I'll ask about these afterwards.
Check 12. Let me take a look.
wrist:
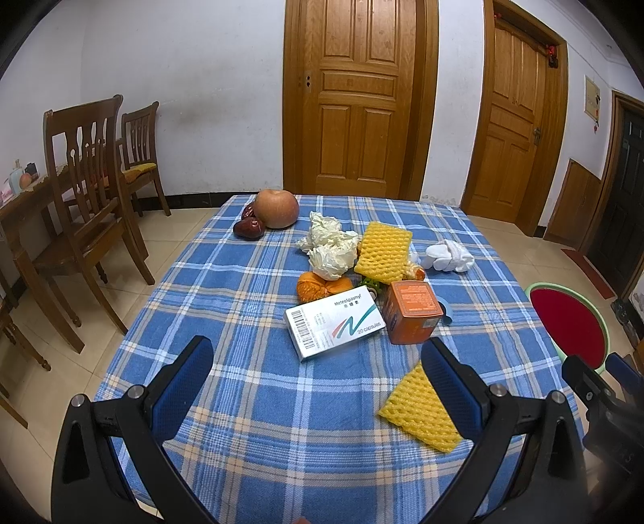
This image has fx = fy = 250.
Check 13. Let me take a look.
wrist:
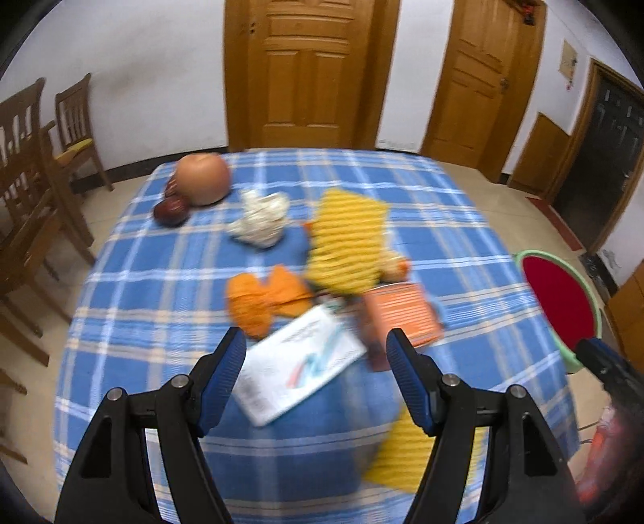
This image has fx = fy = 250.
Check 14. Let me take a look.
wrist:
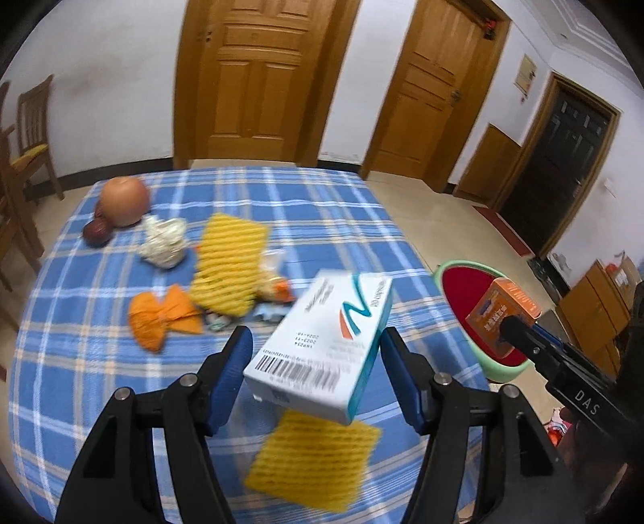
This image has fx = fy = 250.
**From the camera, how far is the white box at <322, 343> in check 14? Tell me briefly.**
Looks like 0.101 meters.

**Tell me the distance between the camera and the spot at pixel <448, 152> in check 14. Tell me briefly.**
Approximately 1.883 meters.

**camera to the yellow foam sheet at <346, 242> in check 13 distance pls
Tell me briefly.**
Roughly 0.185 meters from the viewpoint.

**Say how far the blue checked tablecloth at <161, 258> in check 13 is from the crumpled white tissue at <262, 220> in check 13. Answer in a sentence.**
I get 0.123 meters.

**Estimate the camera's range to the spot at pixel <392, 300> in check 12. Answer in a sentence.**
It's about 0.236 meters away.

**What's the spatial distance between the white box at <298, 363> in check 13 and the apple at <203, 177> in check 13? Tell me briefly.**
0.226 meters

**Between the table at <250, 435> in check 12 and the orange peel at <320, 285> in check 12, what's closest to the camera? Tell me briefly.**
Closer: the table

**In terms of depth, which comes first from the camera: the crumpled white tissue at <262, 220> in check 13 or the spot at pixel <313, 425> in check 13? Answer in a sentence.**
That would be the spot at pixel <313, 425> in check 13.

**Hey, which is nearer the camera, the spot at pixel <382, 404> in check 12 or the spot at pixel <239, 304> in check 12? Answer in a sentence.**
I'd say the spot at pixel <382, 404> in check 12.

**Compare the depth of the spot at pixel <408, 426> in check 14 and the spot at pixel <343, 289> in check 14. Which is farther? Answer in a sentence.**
That would be the spot at pixel <408, 426> in check 14.

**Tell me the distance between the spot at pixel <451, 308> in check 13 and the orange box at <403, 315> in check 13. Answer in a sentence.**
It's about 0.093 meters.

